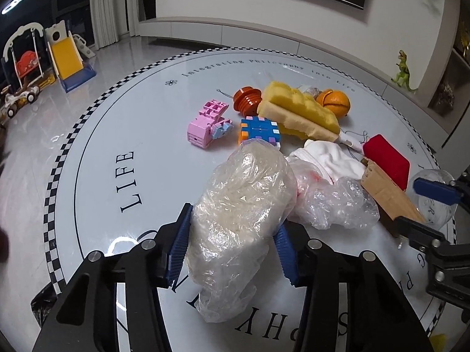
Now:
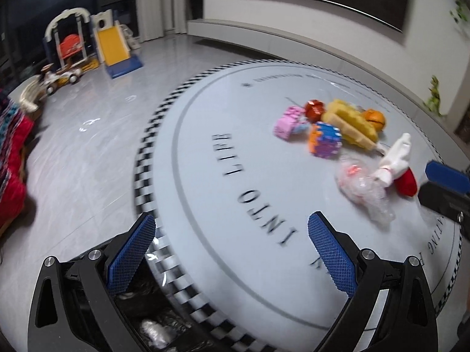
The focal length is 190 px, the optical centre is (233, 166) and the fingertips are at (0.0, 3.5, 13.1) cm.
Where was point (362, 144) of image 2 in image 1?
[318, 138]
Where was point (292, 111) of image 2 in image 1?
[209, 108]
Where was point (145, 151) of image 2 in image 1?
[52, 186]
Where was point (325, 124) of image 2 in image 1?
[257, 118]
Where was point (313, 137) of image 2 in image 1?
[240, 140]
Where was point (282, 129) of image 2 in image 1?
[196, 135]
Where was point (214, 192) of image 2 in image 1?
[108, 233]
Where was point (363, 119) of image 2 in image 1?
[316, 104]
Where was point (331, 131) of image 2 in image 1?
[266, 128]
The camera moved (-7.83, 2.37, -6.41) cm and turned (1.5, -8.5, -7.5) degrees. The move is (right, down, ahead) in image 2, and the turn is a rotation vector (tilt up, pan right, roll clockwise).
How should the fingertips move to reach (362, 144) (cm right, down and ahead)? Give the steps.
Match in image 1: (318, 138)
Lens distortion: too large to triangulate
Estimated depth: about 26.2 cm
Right of the camera: about 21.6 cm
Down from the camera: about -3.8 cm
From the fingertips = (right, down, depth) - fingertips = (21.6, -3.8, 26.2) - (0.0, 3.5, 13.1) = (21.6, -7.3, 13.1) cm
Would the fingertips close on that exact spot? no
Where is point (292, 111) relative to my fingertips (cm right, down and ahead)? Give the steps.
Match in image 1: (209, 108)
Lens distortion: too large to triangulate
Estimated depth: about 27.8 cm
Right of the camera: about 9.2 cm
Down from the camera: about -8.7 cm
From the fingertips = (right, down, depth) - fingertips = (9.2, -8.7, 27.8) - (0.0, 3.5, 13.1) = (9.2, -12.2, 14.7) cm
Would the fingertips close on that exact spot? no
